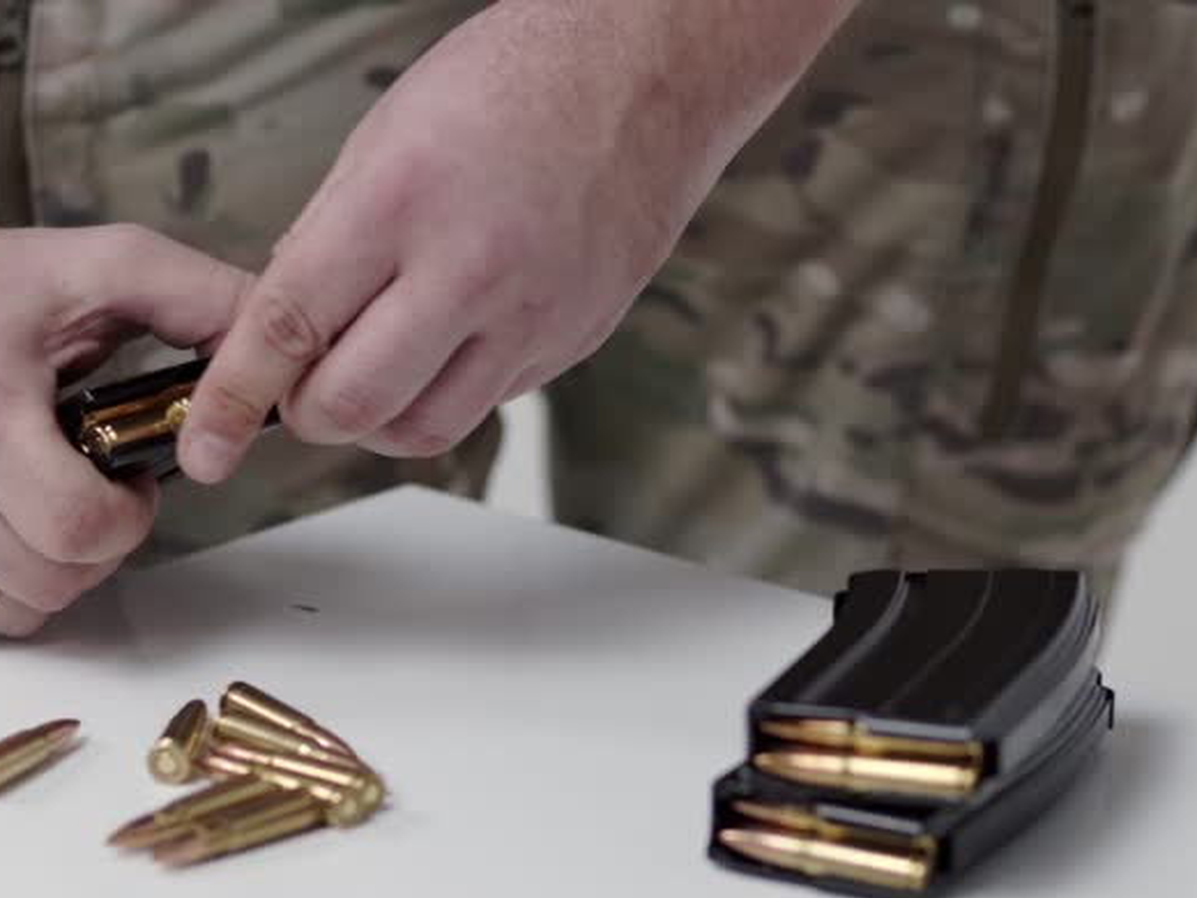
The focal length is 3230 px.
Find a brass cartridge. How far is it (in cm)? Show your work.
Location: (868, 772)
Edge pixels: (751, 760), (974, 784)
Apparent size = sqrt((974 - 751)**2 + (784 - 760)**2) = 224 px
True size ~ 5.6 cm
Depth = focal length * true size / apparent size = 3230 * 5.6 / 224 = 80.8 cm
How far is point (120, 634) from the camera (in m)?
0.972
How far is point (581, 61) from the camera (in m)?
0.927
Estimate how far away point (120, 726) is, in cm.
90.6
